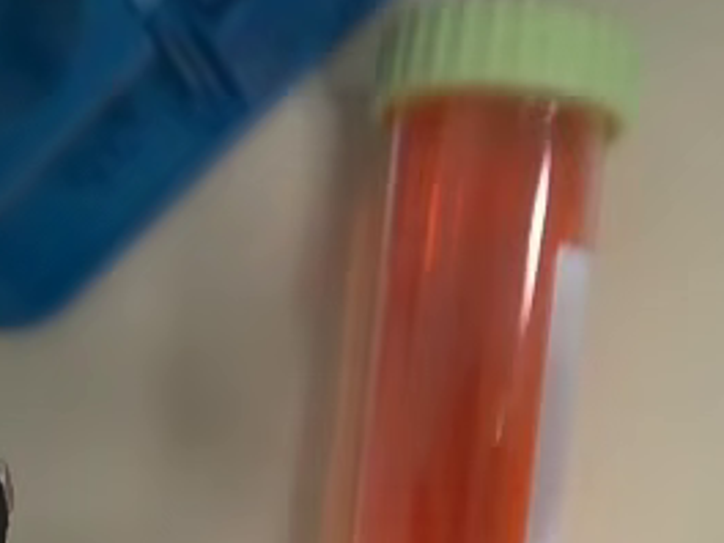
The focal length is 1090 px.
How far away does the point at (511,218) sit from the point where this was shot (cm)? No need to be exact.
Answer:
About 14 centimetres
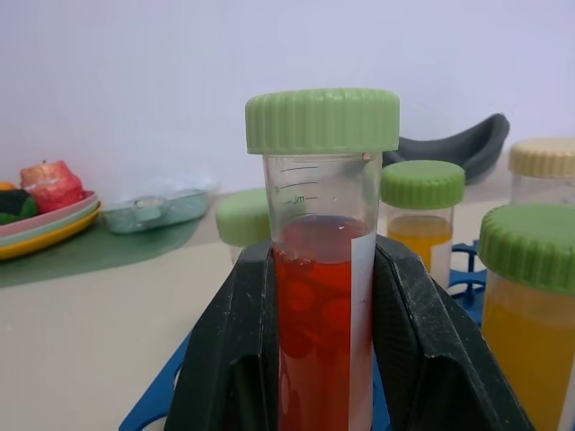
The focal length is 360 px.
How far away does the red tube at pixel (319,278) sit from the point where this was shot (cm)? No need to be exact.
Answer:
About 8 centimetres
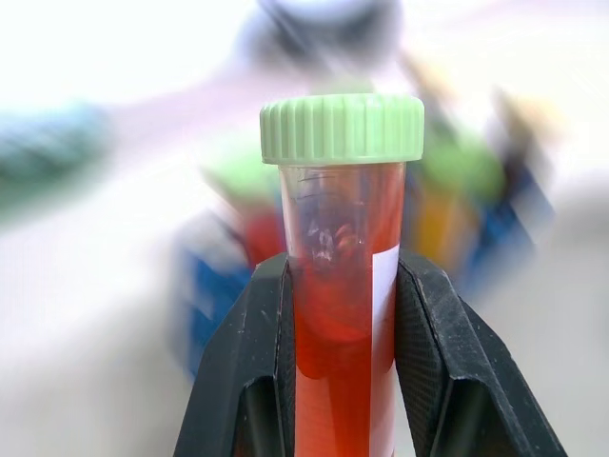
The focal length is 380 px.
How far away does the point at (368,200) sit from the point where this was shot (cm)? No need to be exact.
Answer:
About 7 centimetres
